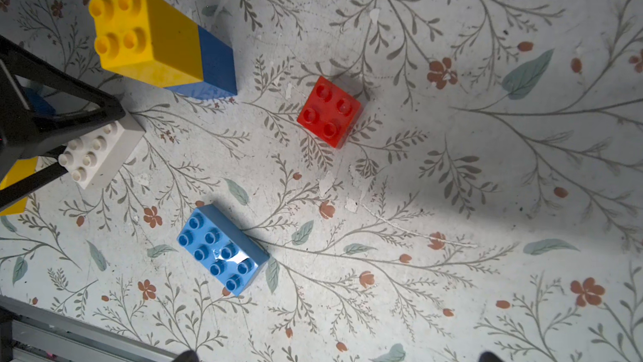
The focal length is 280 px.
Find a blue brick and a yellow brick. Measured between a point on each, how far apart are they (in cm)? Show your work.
Blue brick: pixel (212, 239), depth: about 20.8 cm
Yellow brick: pixel (148, 38), depth: about 13.7 cm
Difference across the image: about 9.9 cm
Depth difference = 20.8 - 13.7 = 7.1 cm
Total distance = sqrt(difference across the image^2 + depth difference^2) = sqrt(9.9^2 + 7.1^2) = 12.2 cm
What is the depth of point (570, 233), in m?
0.18
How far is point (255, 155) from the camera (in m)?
0.21
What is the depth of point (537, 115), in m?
0.18
